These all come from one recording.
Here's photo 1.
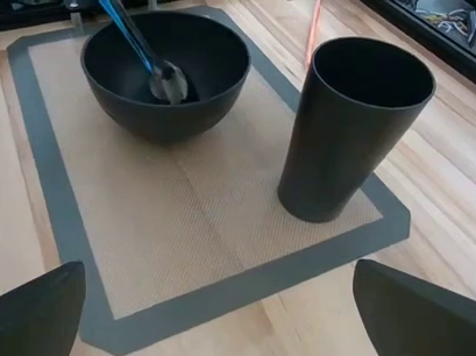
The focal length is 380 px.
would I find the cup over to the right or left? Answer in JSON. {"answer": "right"}
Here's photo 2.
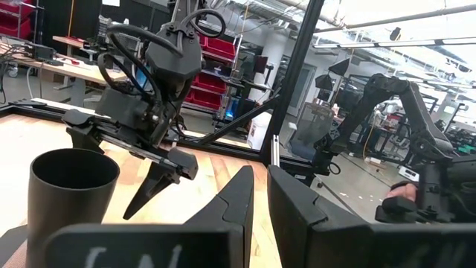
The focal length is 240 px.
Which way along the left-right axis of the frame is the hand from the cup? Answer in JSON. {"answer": "right"}
